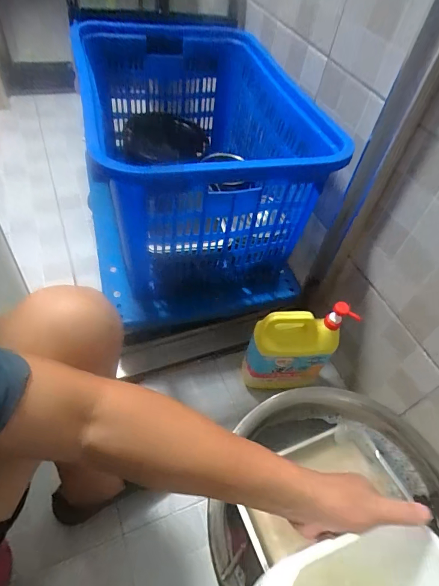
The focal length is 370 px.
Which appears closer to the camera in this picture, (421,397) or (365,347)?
(421,397)

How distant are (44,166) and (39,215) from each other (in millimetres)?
305

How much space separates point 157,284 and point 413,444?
0.62m

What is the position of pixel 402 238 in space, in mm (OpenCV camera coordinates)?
(350, -104, 714)

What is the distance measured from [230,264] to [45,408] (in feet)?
1.78

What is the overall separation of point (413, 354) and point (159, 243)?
546mm

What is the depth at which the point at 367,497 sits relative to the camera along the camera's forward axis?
40.1cm

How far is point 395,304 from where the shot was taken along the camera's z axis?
776mm

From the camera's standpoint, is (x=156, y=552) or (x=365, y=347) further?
(x=365, y=347)

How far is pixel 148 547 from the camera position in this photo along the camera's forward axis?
694 mm

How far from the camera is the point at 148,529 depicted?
713mm

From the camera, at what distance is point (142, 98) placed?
43.98 inches

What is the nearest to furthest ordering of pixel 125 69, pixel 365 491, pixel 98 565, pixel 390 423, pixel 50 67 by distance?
pixel 365 491 < pixel 98 565 < pixel 390 423 < pixel 125 69 < pixel 50 67

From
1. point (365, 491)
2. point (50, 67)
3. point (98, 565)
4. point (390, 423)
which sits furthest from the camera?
point (50, 67)

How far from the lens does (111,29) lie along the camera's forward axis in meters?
0.98

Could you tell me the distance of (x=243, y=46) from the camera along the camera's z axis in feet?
3.45

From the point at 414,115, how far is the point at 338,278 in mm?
381

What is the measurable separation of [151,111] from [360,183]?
0.73 metres

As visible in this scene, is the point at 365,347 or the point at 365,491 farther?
the point at 365,347

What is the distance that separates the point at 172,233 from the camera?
0.70m

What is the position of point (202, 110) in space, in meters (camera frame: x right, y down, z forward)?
(-0.057, -0.602, 1.228)

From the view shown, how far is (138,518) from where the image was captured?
2.361 ft

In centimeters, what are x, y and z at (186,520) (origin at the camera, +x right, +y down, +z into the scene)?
(-6.6, 44.7, 73.1)
